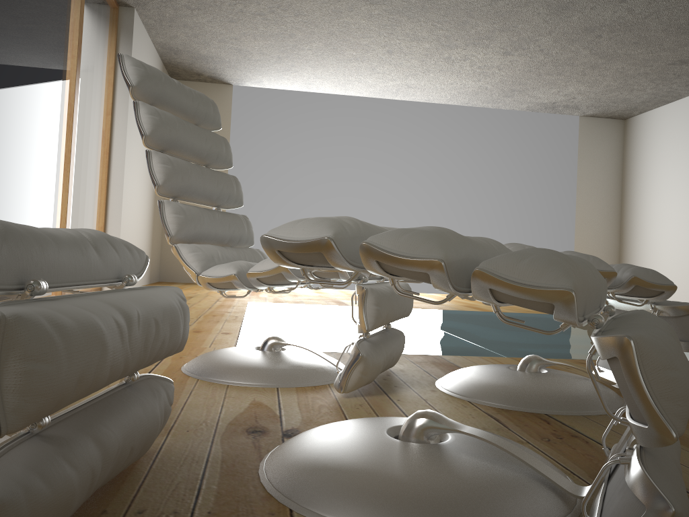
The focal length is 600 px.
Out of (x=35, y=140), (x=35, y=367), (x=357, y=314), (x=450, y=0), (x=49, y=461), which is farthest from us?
(x=450, y=0)

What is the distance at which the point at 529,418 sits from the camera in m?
1.47

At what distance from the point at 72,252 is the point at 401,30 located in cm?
497

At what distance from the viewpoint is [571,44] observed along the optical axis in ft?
17.9

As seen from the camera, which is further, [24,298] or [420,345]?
[420,345]

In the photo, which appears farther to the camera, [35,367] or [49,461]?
[49,461]

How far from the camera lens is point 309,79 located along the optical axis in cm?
696

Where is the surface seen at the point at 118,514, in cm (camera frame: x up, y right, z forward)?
(-38, -31, 82)

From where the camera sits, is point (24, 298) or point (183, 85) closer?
point (24, 298)

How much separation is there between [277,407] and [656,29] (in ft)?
16.6

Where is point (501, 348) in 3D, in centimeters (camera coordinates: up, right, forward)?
(-49, 72, 273)

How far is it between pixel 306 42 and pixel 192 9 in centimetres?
114

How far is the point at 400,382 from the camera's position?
1841 millimetres

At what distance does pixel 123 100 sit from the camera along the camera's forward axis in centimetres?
511

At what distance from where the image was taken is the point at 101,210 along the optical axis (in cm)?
502

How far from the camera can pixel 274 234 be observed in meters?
0.88

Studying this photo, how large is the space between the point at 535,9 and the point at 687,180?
332 centimetres

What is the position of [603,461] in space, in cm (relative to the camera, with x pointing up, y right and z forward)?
(-43, 51, 116)

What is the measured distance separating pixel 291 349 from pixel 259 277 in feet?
1.28

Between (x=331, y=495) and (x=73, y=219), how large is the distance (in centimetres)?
396

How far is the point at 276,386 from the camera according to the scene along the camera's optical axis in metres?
1.67

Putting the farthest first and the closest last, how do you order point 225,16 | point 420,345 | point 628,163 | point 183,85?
point 628,163, point 225,16, point 420,345, point 183,85

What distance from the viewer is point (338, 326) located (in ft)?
10.9
